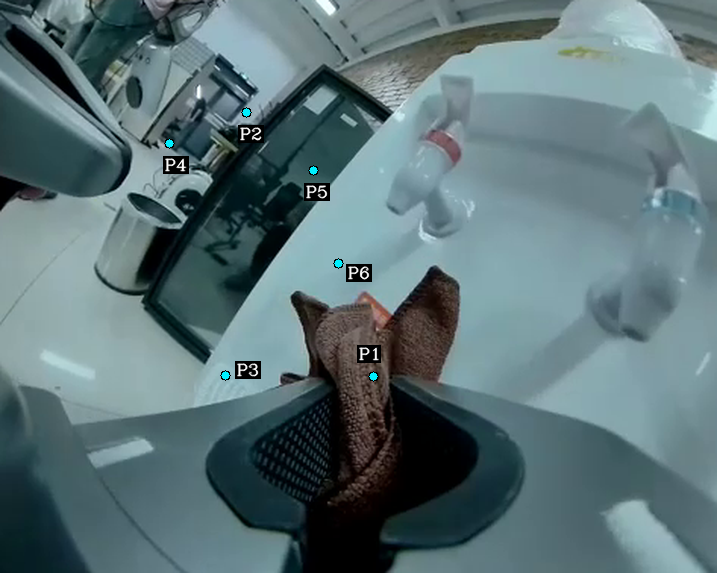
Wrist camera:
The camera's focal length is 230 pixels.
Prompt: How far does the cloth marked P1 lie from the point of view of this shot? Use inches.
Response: about 2.9 inches

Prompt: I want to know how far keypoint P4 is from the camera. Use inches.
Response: about 107.8 inches

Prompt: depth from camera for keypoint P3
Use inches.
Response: about 6.7 inches

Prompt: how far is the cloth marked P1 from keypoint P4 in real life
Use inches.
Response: about 187.7 inches

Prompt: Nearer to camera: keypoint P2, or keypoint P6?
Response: keypoint P6

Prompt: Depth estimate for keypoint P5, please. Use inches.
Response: about 25.0 inches

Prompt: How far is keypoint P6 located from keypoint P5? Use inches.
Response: about 22.9 inches

